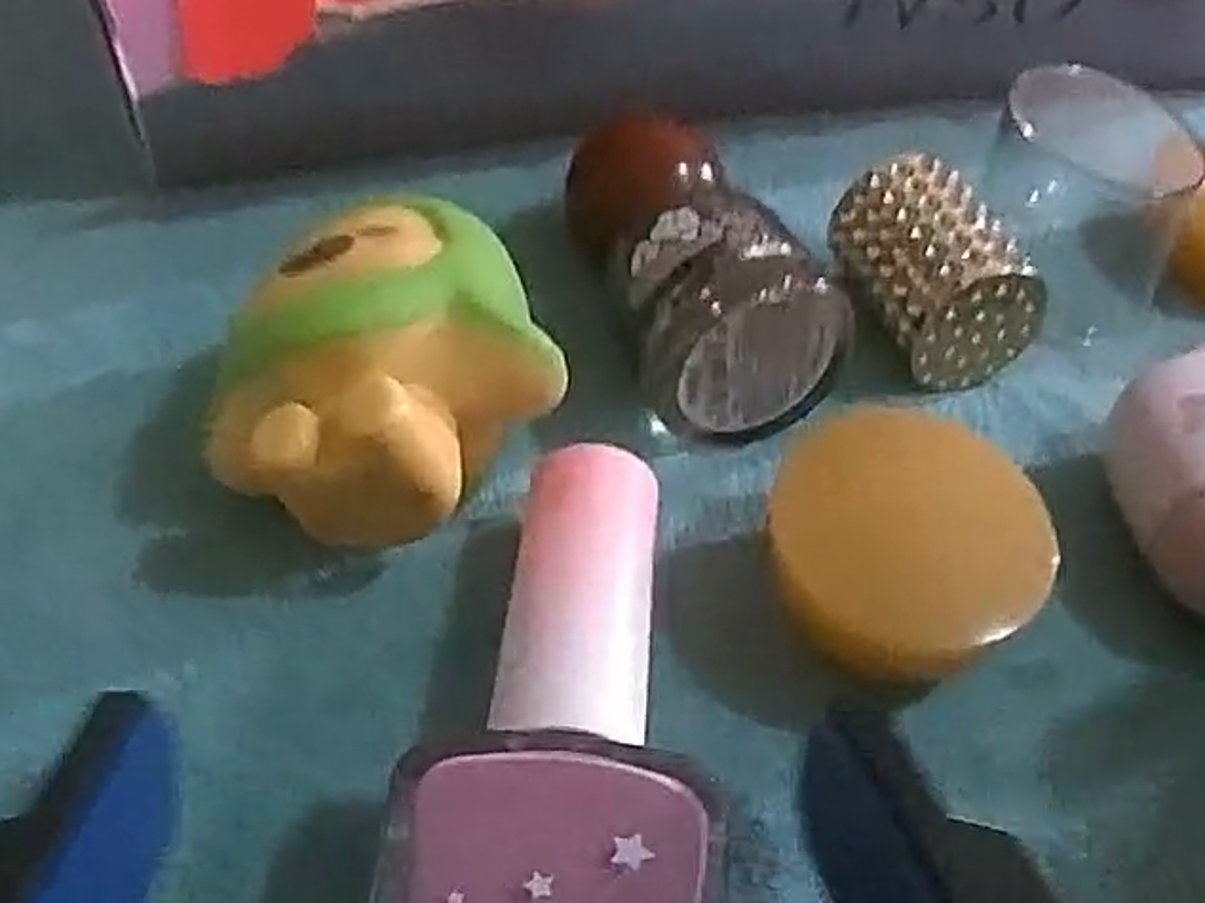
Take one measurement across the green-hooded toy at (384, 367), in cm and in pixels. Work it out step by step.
True size: about 4.2 cm
Opposite edges: (265, 494), (501, 245)
Size in pixels = sqrt((501 - 265)^2 + (494 - 245)^2) = 343 px
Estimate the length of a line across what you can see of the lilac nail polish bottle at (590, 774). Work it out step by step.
True size: about 3.0 cm
Opposite edges: (399, 764), (704, 780)
Size in pixels = sqrt((704 - 399)^2 + (780 - 764)^2) = 305 px
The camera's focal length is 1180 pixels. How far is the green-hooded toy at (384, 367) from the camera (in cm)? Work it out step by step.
Distance = focal length * true size / size in pixels = 1180 * 4.2 / 343 = 14.4 cm
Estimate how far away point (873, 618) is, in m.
0.13
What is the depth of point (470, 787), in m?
0.11
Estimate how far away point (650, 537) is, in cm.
14.0
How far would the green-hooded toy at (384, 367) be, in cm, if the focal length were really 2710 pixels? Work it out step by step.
Distance = focal length * true size / size in pixels = 2710 * 4.2 / 343 = 33.2 cm
